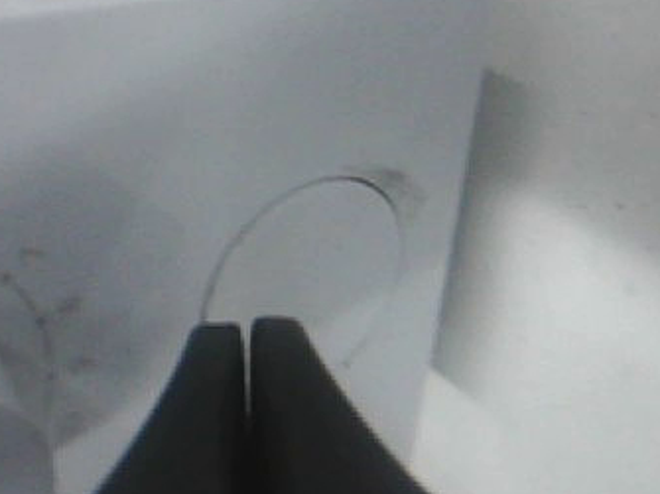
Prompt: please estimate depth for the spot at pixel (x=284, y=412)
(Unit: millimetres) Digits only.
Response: 97

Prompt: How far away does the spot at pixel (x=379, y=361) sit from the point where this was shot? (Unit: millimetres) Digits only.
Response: 153

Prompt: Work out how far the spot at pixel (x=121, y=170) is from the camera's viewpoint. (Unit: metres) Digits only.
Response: 0.108

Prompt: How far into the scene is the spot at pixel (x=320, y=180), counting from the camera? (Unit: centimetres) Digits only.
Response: 12.7

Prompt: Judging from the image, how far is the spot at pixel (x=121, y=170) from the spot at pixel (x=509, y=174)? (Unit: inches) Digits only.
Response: 3.0

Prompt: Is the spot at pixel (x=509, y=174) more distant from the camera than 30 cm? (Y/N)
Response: N.

